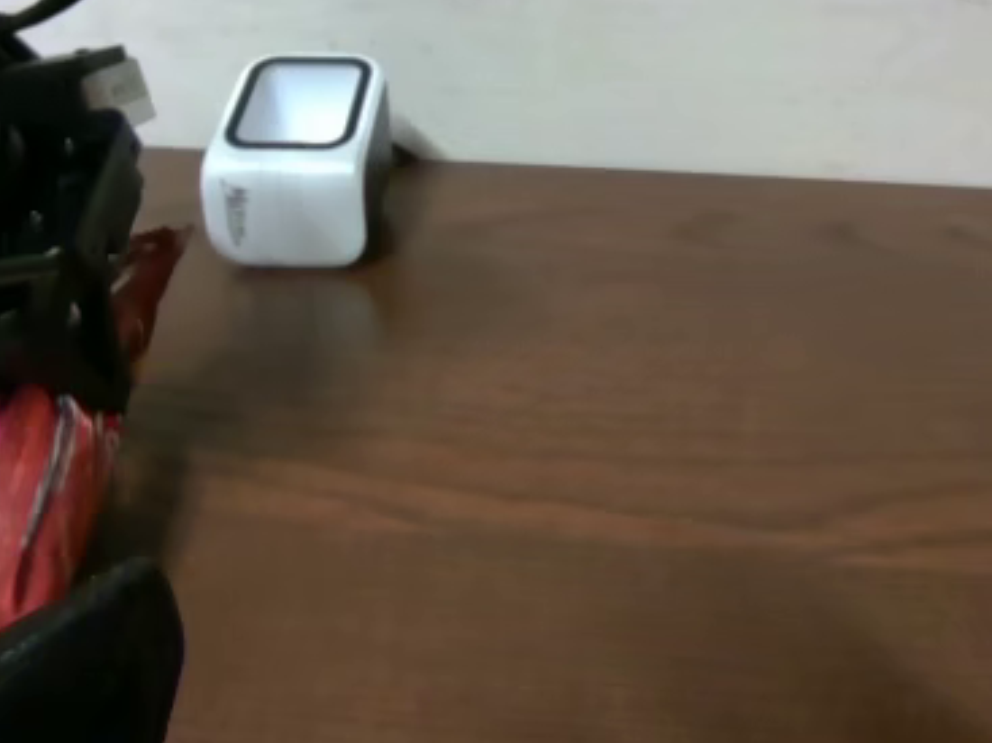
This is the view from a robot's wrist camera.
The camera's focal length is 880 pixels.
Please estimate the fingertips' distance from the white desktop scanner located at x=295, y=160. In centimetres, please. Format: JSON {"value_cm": 41.6}
